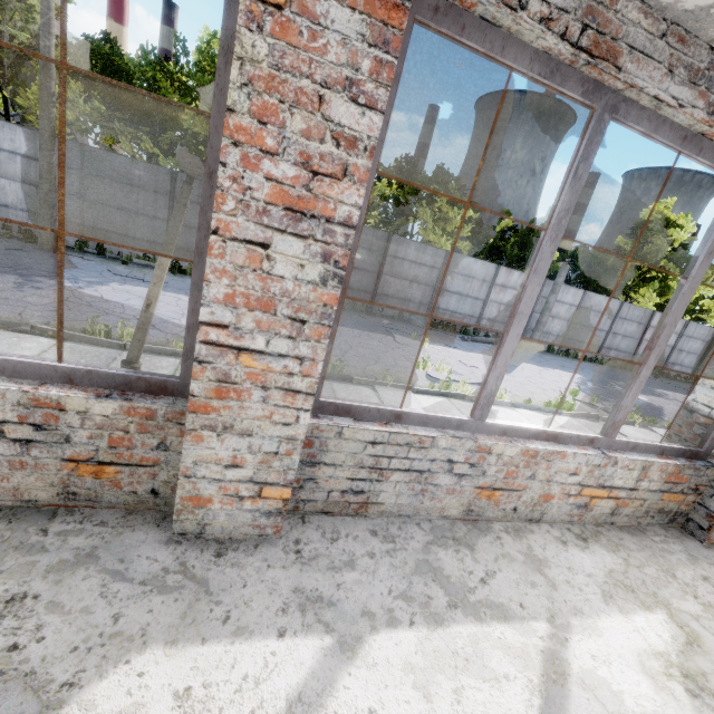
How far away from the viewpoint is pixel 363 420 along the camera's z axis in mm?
2352

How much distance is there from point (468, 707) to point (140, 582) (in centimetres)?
161

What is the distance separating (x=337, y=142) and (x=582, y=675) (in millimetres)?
2853

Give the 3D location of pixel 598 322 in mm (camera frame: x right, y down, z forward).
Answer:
(14197, -2000, 20984)

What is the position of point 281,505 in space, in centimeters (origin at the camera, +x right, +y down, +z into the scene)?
(-44, 86, 207)

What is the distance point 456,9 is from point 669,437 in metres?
4.23

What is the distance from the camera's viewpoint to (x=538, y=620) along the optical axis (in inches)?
82.1

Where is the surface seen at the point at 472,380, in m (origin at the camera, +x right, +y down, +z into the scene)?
(3.43, 0.71, 10.59)

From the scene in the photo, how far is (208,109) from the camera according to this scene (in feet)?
49.0

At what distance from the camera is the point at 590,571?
8.48 feet

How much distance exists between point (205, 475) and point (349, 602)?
102 centimetres

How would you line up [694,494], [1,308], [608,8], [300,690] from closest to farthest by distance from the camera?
[300,690], [608,8], [694,494], [1,308]

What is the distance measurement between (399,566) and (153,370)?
566 centimetres

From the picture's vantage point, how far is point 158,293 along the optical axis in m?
3.33

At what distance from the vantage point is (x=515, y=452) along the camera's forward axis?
8.61 ft

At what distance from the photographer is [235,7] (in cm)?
150

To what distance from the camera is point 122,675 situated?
4.52 ft

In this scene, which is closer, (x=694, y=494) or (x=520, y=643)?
(x=520, y=643)

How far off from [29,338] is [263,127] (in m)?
7.16

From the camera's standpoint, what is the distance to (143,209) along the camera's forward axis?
13883 millimetres

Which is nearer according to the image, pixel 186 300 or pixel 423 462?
pixel 423 462

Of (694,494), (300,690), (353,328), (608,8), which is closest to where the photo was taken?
(300,690)
